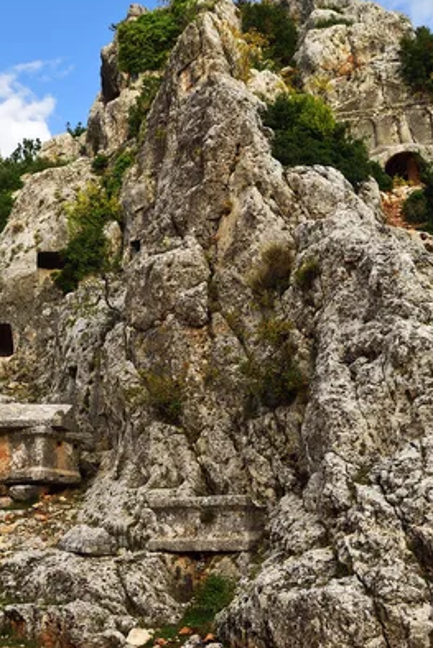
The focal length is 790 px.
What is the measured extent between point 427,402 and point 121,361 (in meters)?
11.0

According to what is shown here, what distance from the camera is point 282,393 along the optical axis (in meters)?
18.1

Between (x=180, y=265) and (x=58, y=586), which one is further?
(x=180, y=265)

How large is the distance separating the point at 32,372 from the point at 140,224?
709 centimetres

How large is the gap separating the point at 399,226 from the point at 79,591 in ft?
54.7

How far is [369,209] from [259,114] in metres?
5.87

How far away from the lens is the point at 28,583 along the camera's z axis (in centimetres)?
1656

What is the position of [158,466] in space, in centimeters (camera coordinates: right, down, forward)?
(-141, 349, 1943)

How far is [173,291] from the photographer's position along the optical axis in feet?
71.0

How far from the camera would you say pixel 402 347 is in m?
14.6

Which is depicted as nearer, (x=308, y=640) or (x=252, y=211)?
(x=308, y=640)

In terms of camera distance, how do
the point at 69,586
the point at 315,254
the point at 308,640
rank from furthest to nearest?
the point at 315,254
the point at 69,586
the point at 308,640

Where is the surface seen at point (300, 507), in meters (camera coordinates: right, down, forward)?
(1.63, 3.55, 15.19)

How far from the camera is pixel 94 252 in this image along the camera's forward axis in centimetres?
3127

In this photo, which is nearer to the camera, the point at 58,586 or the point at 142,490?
the point at 58,586

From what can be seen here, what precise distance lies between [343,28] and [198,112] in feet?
64.2

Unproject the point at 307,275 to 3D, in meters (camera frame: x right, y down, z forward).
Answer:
(2.18, -1.17, 18.78)

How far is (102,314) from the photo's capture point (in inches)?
1056

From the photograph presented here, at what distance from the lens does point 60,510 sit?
20574 mm

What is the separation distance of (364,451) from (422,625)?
3.75 m

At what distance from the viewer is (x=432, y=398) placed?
45.2ft

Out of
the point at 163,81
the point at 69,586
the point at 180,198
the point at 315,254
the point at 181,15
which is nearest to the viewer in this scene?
the point at 69,586

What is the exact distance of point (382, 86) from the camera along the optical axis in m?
38.1
